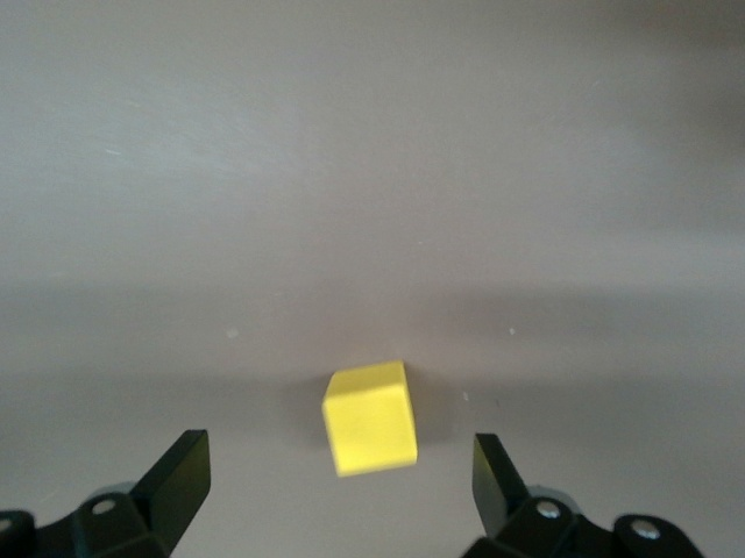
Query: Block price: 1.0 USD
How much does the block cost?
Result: The block costs 1.0 USD.
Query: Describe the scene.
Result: A yellow block sits on a plain grey surface with soft shadows around it. Two black gripper fingers reach in from the bottom corners, one on each side of the block.
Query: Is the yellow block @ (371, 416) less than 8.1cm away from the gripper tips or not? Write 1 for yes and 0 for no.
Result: 0
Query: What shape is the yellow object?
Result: The yellow object is shaped like a cube.
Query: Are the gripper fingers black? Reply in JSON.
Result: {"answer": "yes"}
